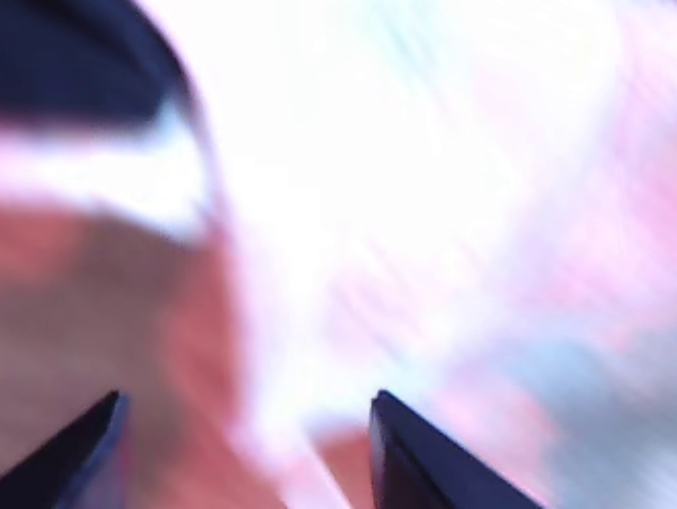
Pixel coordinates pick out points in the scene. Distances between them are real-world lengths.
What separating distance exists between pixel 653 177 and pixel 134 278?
0.538 ft

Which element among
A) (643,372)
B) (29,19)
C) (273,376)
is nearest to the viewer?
(29,19)

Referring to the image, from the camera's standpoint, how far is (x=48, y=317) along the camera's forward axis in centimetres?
32.2

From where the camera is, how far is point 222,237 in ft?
0.98

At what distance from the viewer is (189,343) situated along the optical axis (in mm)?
296

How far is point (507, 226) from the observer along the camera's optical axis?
0.846 ft

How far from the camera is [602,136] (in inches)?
9.91

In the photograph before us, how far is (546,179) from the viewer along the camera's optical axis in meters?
0.26

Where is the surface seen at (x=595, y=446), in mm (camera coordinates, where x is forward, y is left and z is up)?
(240, -63, -47)

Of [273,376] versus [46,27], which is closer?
[46,27]

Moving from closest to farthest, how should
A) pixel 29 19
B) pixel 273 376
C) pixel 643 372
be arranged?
pixel 29 19, pixel 643 372, pixel 273 376

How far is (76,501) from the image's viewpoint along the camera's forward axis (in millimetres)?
97

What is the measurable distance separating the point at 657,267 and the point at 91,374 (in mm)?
180

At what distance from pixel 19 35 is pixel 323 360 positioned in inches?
7.73

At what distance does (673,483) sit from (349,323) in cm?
9.2

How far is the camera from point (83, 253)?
0.32m

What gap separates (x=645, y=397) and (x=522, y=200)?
0.06 m

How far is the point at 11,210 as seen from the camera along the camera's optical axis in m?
0.34

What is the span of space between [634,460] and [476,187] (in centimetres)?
8.0

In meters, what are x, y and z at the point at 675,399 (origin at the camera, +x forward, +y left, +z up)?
(0.234, -0.080, -0.034)

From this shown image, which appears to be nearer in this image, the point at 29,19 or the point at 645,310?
the point at 29,19

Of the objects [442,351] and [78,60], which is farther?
[442,351]

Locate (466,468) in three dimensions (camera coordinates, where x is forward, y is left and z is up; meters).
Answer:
(0.107, -0.014, -0.024)
